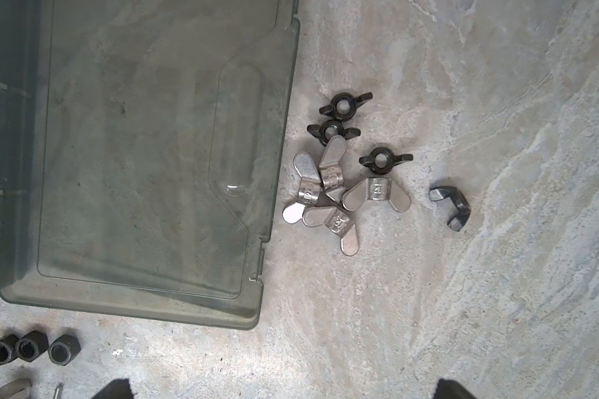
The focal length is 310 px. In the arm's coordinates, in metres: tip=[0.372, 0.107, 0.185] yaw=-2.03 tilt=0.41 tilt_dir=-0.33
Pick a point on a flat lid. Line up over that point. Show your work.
Flat lid: pixel (151, 116)
Where the gripper would land: (288, 269)
Gap right in the picture: about -0.113 m
Gap up in the picture: about 0.119 m
Picture right, in the arm's axes = (cos(yaw), sin(yaw)) = (cos(-2.03), sin(-2.03)) = (-0.443, -0.896)
Picture up, in the arm's axes = (-sin(yaw), cos(yaw)) = (0.896, -0.443)
Move = gap right * picture right + gap up * picture up = -0.113 * (-0.443, -0.896) + 0.119 * (0.896, -0.443) = (0.157, 0.049) m
Goal = tip + move = (0.372, 0.107) + (0.157, 0.049) = (0.529, 0.156) m
Distance to move = sqrt(0.157^2 + 0.049^2) = 0.164 m
Lined up already (within 0.02 m)? 0.164 >= 0.02, so no
